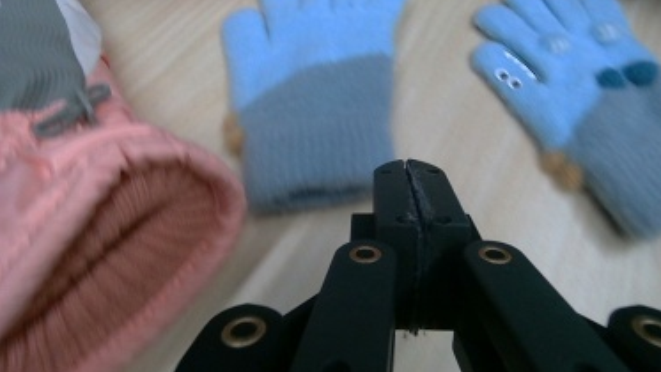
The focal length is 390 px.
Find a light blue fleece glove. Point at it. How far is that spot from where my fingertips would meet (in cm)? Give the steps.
Where the fingertips would meet: at (405, 194), depth ≈ 11.4 cm
Light blue fleece glove: at (307, 46), depth ≈ 17.0 cm
Forward = object depth - fingertip depth = 17.0 - 11.4 = 5.6 cm
Right of the fingertips ≈ -3.8 cm
Down from the fingertips ≈ -6.1 cm
Straight-line distance = sqrt(forward^2 + right^2 + down^2) = sqrt(5.6^2 + (-3.8)^2 + (-6.1)^2) = 9.1 cm
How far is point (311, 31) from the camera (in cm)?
17.5
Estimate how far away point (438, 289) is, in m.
0.08
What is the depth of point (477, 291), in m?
0.06
